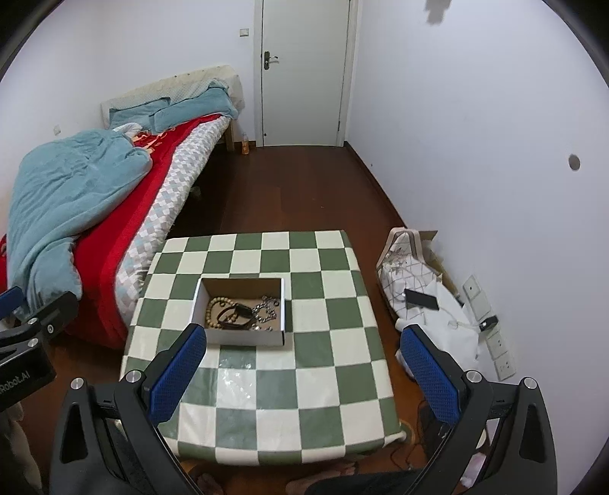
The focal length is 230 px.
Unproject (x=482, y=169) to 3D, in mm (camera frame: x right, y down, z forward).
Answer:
(680, -339, 652)

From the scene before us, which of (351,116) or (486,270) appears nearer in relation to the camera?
(486,270)

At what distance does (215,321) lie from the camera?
46.6 centimetres

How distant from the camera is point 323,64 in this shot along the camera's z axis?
1.617 meters

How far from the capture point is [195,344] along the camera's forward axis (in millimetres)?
94

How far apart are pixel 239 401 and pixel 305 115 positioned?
237.2 centimetres

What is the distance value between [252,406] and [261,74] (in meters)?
2.366

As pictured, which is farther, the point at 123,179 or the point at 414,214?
the point at 414,214

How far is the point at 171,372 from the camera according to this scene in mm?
71

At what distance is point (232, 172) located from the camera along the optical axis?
1.830 metres

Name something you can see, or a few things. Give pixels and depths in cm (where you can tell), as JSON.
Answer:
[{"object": "bed", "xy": [160, 190], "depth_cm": 78.5}, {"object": "black band", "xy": [236, 318]}, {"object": "open cardboard box", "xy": [244, 337], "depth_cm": 40.5}, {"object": "blue blanket", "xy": [65, 198]}, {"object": "phone", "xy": [421, 300], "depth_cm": 80.4}, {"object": "white door", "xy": [305, 72], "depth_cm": 168.0}]

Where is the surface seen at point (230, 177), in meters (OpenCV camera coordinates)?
(-0.594, -0.666, 1.776)

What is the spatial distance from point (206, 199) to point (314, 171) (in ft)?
2.970

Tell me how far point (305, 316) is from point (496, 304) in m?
0.708

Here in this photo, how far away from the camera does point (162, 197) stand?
765mm

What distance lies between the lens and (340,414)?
0.350 m

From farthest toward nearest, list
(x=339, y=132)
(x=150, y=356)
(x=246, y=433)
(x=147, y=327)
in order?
1. (x=339, y=132)
2. (x=147, y=327)
3. (x=150, y=356)
4. (x=246, y=433)

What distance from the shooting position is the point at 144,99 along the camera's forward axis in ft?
4.877
